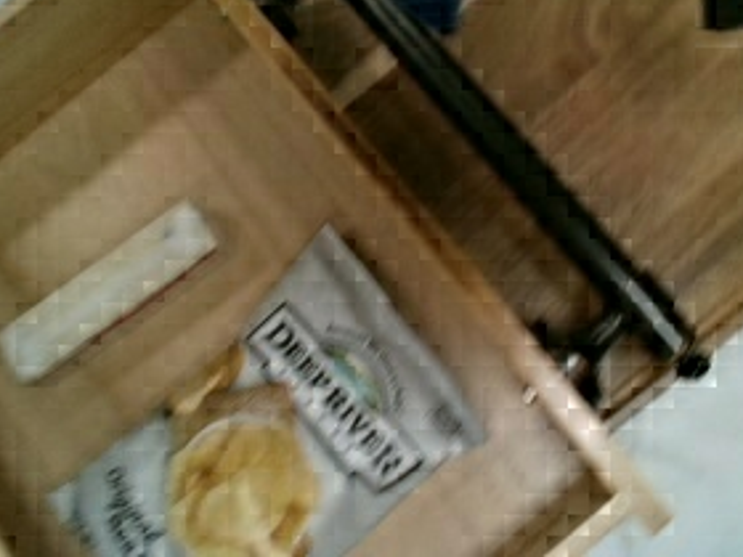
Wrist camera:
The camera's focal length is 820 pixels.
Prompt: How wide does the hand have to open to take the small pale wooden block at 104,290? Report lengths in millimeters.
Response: 29 millimeters

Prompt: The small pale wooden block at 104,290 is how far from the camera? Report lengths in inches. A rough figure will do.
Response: 16 inches

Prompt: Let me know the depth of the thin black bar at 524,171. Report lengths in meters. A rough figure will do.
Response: 0.37 meters

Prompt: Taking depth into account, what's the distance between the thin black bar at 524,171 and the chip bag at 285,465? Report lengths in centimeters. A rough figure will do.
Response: 17 centimeters

